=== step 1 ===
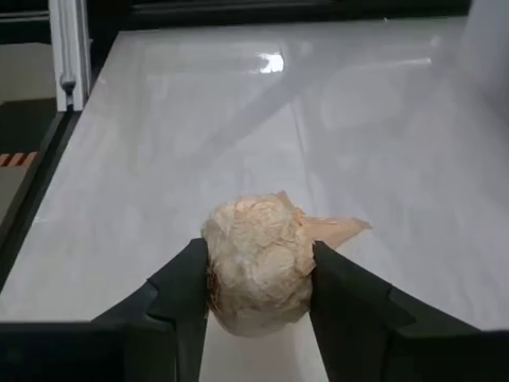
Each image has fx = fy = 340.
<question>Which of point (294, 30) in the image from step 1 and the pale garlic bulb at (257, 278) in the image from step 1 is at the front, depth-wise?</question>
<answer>the pale garlic bulb at (257, 278) in the image from step 1</answer>
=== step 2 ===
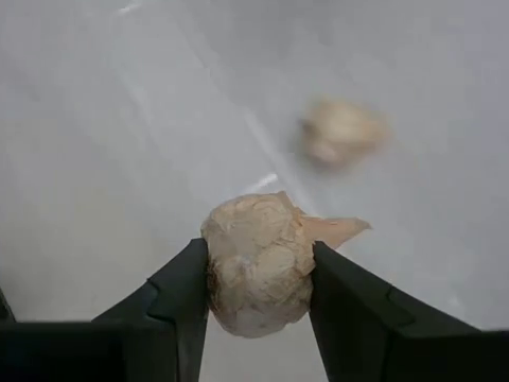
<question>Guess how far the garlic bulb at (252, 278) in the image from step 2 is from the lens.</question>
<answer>about 8.8 cm</answer>
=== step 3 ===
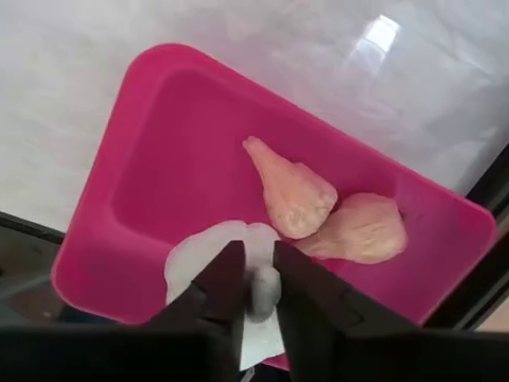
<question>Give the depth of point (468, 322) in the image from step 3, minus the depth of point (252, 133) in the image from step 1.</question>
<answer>5.8 cm</answer>
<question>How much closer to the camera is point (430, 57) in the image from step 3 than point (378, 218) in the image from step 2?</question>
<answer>5.0 cm</answer>
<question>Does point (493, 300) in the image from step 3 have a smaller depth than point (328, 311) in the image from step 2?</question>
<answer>no</answer>
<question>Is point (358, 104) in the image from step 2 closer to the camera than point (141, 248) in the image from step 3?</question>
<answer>no</answer>
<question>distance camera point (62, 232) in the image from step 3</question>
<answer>about 20.6 cm</answer>
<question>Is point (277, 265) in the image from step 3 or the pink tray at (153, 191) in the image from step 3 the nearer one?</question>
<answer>point (277, 265) in the image from step 3</answer>
